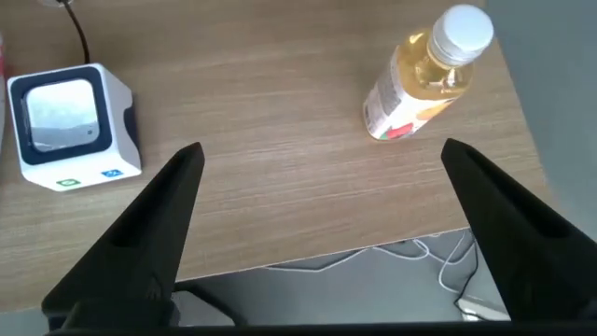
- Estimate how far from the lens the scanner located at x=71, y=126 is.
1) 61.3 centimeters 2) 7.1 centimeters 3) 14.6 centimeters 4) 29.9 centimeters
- 4
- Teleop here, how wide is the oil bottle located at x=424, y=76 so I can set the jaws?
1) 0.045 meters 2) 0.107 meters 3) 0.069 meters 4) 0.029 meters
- 3
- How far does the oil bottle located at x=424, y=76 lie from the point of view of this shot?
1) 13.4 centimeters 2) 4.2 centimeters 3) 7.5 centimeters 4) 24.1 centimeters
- 4
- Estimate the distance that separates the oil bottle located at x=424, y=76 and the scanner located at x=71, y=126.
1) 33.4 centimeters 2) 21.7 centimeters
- 1
